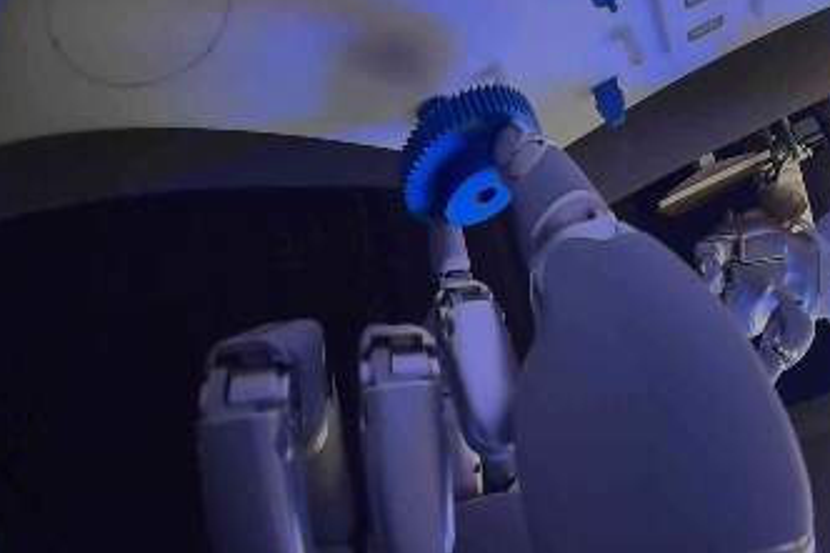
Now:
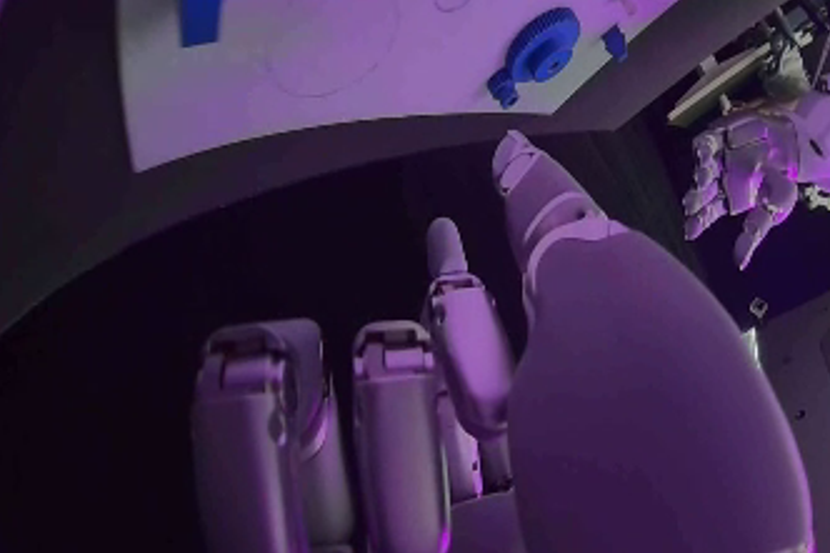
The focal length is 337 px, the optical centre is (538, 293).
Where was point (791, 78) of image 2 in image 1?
[786, 190]
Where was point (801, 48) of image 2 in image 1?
[801, 161]
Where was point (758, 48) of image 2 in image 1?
[758, 154]
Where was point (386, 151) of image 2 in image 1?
[281, 177]
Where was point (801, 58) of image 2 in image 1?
[801, 172]
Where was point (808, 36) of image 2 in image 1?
[809, 150]
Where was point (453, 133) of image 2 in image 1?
[383, 173]
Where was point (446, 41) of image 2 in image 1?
[333, 30]
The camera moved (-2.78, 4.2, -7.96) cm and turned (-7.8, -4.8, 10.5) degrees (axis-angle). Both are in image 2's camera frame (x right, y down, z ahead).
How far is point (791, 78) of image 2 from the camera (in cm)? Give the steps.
In image 1: (786, 190)
Lens distortion: too large to triangulate
Estimated depth: about 121.6 cm
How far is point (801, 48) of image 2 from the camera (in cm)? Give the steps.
In image 1: (801, 161)
Lens distortion: too large to triangulate
Estimated depth: about 104.6 cm
